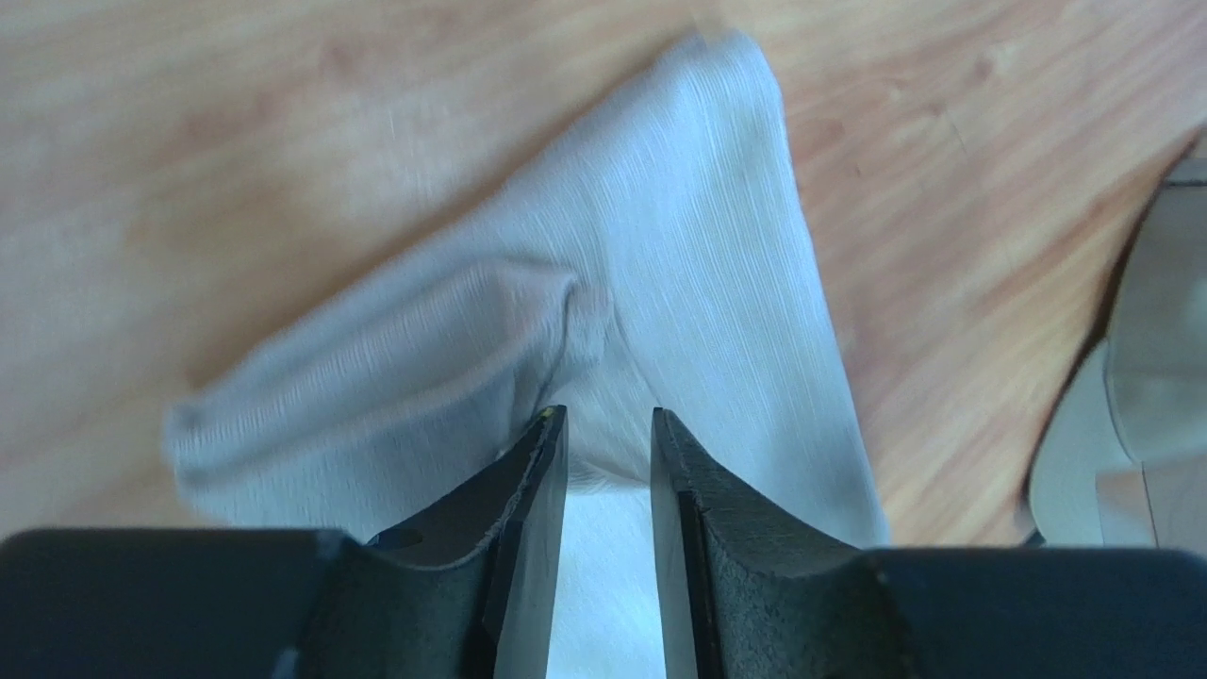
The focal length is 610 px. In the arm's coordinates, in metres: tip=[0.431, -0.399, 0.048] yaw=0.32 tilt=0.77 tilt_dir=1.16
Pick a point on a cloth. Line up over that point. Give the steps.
Cloth: pixel (614, 298)
Where the gripper would land: (570, 396)
Error right in the picture ≈ 0.013 m
Error up in the picture ≈ 0.025 m
Picture right, in the arm's axes = (cos(yaw), sin(yaw)) = (cos(0.32), sin(0.32)) = (0.949, 0.315)
Picture up, in the arm's axes = (-sin(yaw), cos(yaw)) = (-0.315, 0.949)
Move = error right * picture right + error up * picture up = 0.013 * (0.949, 0.315) + 0.025 * (-0.315, 0.949) = (0.004, 0.028) m
New position = tip + move = (0.431, -0.399) + (0.004, 0.028) = (0.435, -0.371) m
Length of the move = sqrt(0.004^2 + 0.028^2) = 0.028 m
Lined up to begin with (within 0.02 m)? 0.028 >= 0.02, so no
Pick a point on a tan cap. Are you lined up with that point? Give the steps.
Tan cap: pixel (1129, 421)
Where the gripper would land: (570, 396)
Error right in the picture ≈ 0.388 m
Error up in the picture ≈ -0.098 m
Picture right, in the arm's axes = (cos(yaw), sin(yaw)) = (cos(0.32), sin(0.32)) = (0.949, 0.315)
Picture up, in the arm's axes = (-sin(yaw), cos(yaw)) = (-0.315, 0.949)
Move = error right * picture right + error up * picture up = 0.388 * (0.949, 0.315) + (-0.098) * (-0.315, 0.949) = (0.399, 0.029) m
New position = tip + move = (0.431, -0.399) + (0.399, 0.029) = (0.830, -0.370) m
Length of the move = sqrt(0.399^2 + 0.029^2) = 0.400 m
Lined up (within 0.02 m)? 0.400 >= 0.02, so no
